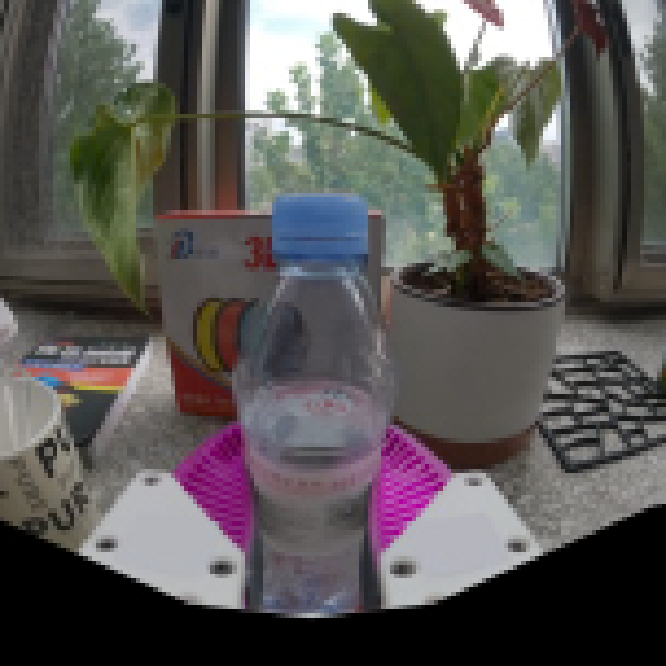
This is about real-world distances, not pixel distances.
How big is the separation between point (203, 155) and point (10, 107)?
1.847 feet

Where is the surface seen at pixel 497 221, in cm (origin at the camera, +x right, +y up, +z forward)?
(31.8, 20.2, 66.3)

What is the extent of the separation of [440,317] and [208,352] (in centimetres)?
22.0

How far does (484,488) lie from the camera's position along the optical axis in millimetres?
98

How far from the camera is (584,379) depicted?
17.18 inches

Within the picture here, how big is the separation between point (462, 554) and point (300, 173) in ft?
2.16

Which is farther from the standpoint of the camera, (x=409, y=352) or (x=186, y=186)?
(x=186, y=186)

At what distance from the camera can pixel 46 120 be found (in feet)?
1.79

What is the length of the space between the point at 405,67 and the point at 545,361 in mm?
260

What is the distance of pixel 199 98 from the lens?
0.48 metres

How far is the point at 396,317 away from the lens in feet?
1.06

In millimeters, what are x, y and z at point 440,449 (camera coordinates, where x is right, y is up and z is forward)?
(94, -104, 318)

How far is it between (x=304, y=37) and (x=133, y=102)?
425 mm

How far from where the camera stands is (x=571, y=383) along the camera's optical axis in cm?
43.0

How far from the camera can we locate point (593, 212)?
24.05 inches

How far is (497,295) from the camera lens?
31.6 centimetres

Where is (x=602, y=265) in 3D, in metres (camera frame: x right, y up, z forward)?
(0.528, 0.106, 0.600)

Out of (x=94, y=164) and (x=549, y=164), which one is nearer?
(x=94, y=164)

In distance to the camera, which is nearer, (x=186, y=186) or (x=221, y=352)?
(x=221, y=352)

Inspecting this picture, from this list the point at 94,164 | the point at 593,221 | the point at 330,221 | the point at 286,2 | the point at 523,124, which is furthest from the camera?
the point at 593,221

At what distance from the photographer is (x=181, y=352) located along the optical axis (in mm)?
366

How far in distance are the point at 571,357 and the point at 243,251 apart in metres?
0.48

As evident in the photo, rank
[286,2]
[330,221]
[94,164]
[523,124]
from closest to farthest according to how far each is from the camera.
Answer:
[330,221] → [94,164] → [523,124] → [286,2]
